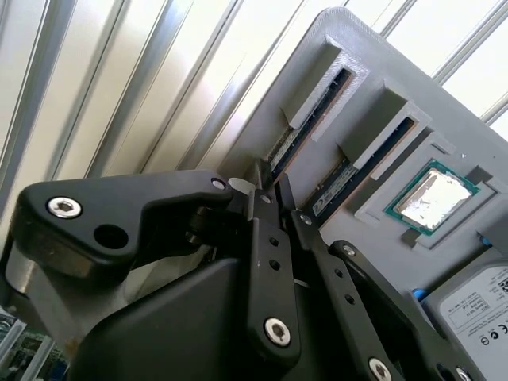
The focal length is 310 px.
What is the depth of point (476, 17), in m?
0.140
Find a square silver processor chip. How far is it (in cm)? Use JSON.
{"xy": [438, 194], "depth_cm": 16.6}
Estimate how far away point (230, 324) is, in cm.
6.8
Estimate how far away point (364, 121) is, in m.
0.152
